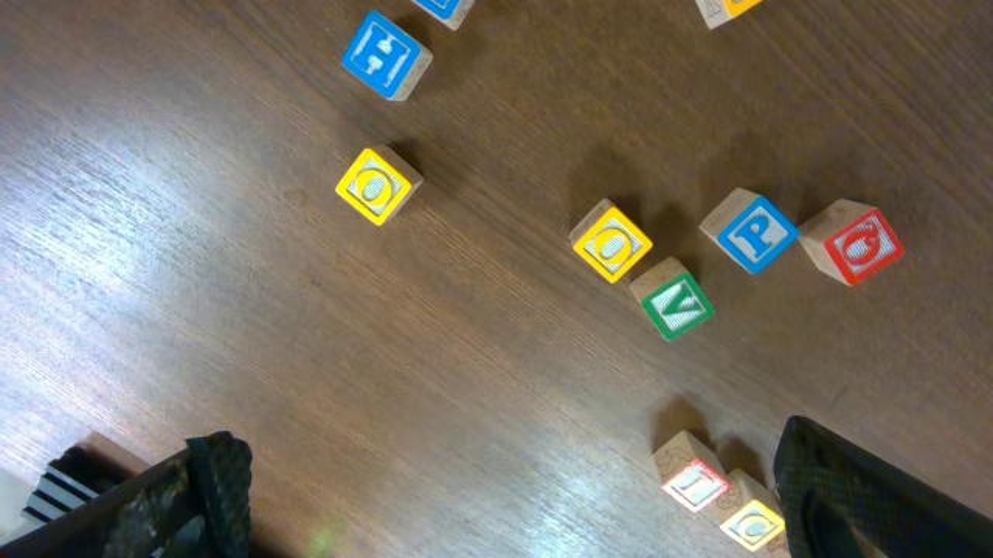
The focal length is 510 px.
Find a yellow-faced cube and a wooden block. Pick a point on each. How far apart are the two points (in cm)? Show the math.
Yellow-faced cube: pixel (380, 180), depth ~ 26.2 cm
Wooden block: pixel (612, 242), depth ~ 26.2 cm
Offset across the image ~ 12.4 cm
Depth offset = 26.2 - 26.2 = 0.0 cm
Straight-line distance = sqrt(offset across the image**2 + depth offset**2) = sqrt(12.4**2 + 0.0**2) = 12.4 cm
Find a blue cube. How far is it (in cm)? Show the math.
Pixel: (388, 59)
Opposite edges: (367, 85), (404, 33)
Size in the image = sqrt((404 - 367)**2 + (85 - 33)**2) = 64 px
Physical size ~ 3.0 cm
Distance = focal length * physical size / size in the image = 510 * 3.0 / 64 = 23.9 cm
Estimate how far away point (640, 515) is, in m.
0.35
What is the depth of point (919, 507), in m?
0.06
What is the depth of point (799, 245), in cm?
28.4
